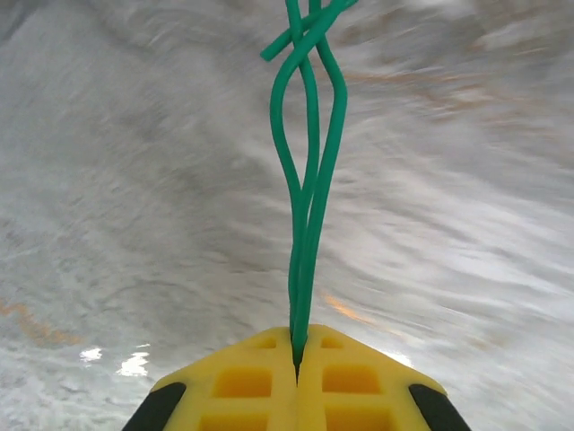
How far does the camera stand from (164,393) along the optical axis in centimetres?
6.1

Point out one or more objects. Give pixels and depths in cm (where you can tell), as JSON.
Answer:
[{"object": "green cable", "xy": [309, 180]}, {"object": "marbled table", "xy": [466, 224], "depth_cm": 12.6}]

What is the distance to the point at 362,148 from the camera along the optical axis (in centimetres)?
11.7

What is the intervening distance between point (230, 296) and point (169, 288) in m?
0.02

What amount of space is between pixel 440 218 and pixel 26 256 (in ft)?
0.44

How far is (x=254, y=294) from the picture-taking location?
0.377ft

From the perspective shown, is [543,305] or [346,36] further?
[543,305]

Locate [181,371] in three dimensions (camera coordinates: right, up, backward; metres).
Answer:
(-0.021, -0.030, -0.068)

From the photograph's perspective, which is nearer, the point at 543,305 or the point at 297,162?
the point at 297,162

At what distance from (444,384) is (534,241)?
6.3 centimetres

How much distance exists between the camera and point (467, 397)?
132mm

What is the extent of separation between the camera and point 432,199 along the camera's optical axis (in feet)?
0.40

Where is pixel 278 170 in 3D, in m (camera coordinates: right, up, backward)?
(-0.004, 0.015, -0.113)

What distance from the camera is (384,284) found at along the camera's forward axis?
0.401 ft

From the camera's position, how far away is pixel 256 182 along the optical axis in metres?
0.11

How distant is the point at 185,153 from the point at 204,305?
48 millimetres

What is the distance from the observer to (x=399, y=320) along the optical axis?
12.4 centimetres

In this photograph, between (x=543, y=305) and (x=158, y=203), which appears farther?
(x=543, y=305)
